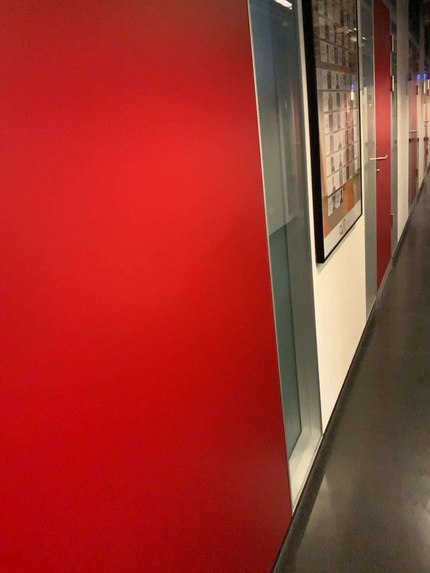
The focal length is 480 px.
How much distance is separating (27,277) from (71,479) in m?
0.30

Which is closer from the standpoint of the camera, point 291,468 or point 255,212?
point 255,212

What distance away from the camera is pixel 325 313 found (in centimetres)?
201

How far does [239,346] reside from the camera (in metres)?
1.22

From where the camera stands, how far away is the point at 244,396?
4.10 feet

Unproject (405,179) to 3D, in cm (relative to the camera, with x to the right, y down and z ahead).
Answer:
(181, -96, 453)

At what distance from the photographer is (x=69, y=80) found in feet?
2.13

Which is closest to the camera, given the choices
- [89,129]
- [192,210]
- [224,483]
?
[89,129]

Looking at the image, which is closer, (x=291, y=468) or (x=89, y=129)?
(x=89, y=129)

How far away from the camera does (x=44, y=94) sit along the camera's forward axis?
0.61m

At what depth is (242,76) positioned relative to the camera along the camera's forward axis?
1.19 m

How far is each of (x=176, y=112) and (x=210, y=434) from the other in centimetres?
69

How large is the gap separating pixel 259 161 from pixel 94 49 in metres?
0.72

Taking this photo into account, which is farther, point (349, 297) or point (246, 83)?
point (349, 297)

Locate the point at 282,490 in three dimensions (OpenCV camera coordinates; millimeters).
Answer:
(218, 672, 1532)

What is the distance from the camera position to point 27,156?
1.93ft

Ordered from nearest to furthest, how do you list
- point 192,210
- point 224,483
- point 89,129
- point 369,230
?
point 89,129, point 192,210, point 224,483, point 369,230

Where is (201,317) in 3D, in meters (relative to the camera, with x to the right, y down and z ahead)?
(-0.03, 0.08, 1.03)

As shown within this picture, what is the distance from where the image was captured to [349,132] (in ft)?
7.86

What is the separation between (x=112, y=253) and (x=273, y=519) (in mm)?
1116

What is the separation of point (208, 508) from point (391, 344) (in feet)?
7.20

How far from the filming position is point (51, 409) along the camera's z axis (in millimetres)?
637

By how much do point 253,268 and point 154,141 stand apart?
1.79 ft
